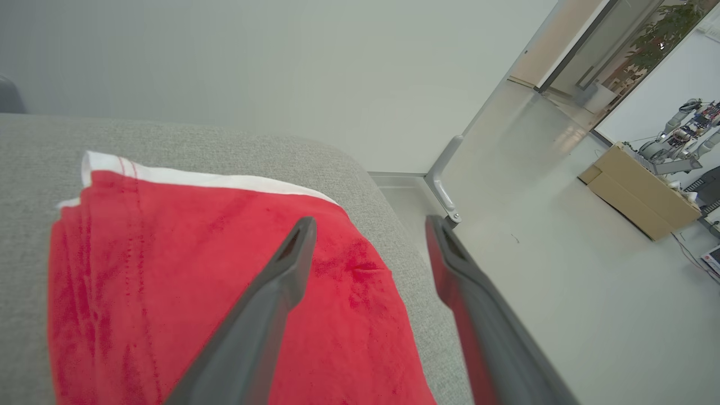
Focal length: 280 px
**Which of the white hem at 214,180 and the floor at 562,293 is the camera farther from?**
The floor.

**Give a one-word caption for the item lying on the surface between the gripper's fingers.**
Cloth

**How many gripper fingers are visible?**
Two fingers

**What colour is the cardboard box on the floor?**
The cardboard box is brown.

